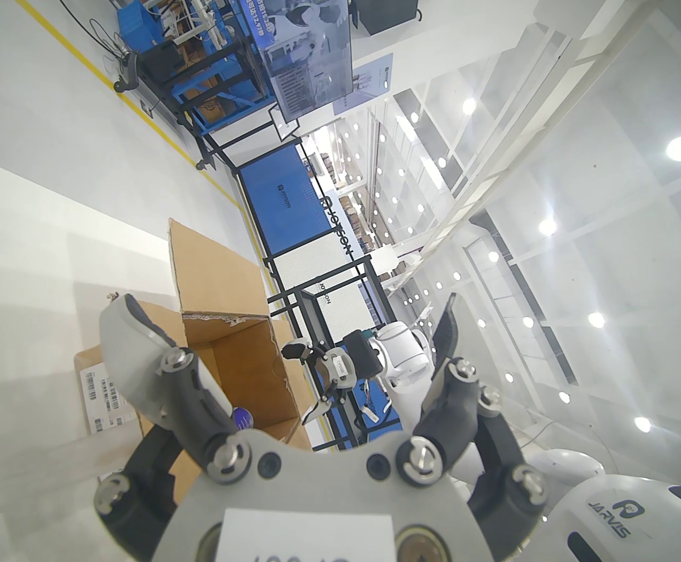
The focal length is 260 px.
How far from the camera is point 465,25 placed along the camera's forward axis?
3.04m

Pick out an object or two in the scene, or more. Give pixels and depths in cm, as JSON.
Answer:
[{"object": "box", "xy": [222, 282], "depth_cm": 39.9}]

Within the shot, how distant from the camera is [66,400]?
0.813 ft

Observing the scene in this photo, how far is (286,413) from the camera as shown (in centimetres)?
53.3

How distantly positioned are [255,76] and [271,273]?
215.2 centimetres

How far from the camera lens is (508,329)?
18.368ft

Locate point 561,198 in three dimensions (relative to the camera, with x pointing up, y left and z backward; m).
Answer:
(1.371, -3.658, -4.243)

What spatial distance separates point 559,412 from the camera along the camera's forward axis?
502.5 centimetres

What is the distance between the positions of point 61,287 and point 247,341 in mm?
342

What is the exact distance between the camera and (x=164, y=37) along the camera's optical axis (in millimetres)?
2216

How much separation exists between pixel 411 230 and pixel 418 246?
415mm

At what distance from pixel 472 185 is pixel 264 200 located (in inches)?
142.14

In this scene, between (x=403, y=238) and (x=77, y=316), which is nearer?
(x=77, y=316)

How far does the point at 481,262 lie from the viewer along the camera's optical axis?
226.99 inches

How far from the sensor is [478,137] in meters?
4.39

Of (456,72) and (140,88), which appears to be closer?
(140,88)

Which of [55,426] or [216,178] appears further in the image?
[216,178]

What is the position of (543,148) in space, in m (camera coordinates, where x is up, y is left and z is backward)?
(2.246, -3.454, -4.344)
